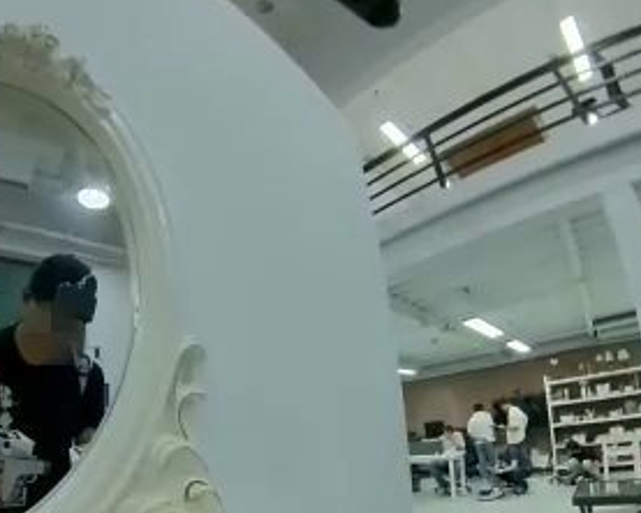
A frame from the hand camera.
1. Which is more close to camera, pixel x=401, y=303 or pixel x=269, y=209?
pixel x=269, y=209
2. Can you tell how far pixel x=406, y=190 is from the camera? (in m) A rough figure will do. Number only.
3.7
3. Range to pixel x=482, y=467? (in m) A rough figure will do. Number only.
4.7
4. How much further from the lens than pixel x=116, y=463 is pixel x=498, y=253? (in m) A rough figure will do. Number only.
2.9
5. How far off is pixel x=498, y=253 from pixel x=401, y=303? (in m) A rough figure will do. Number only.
1.4
